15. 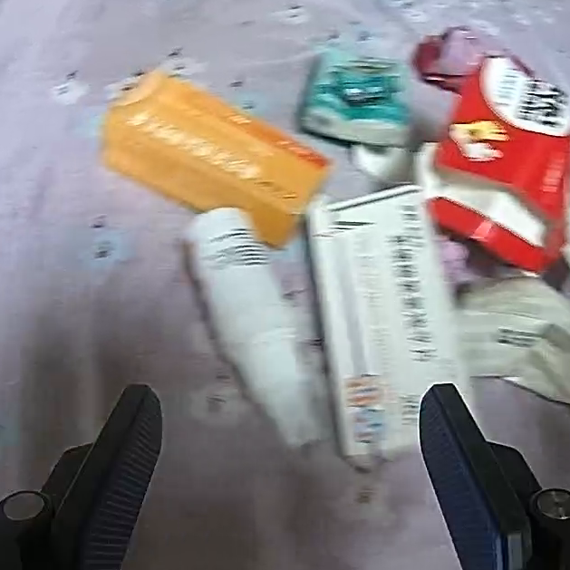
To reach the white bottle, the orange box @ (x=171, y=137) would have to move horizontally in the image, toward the right.
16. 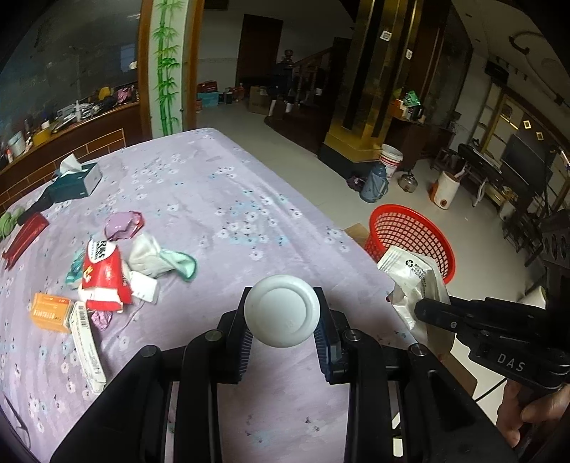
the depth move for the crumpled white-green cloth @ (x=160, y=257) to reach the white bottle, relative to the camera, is closer
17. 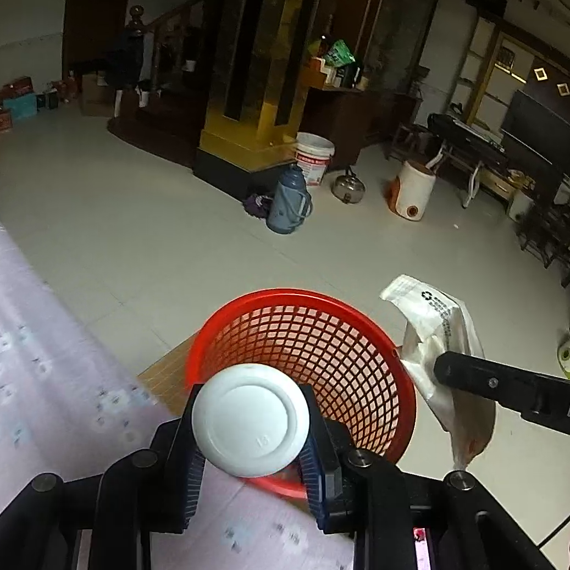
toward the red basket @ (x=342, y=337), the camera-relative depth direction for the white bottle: farther
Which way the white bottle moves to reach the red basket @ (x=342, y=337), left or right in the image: right.
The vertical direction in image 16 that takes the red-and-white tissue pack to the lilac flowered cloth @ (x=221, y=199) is up.
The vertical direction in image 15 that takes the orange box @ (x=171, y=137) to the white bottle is down.
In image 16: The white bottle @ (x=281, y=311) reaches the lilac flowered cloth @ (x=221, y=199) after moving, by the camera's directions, 12.2 centimetres to the left, 10.2 centimetres up and 33.6 centimetres forward.
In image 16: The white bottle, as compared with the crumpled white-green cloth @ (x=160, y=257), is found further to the right in the image.
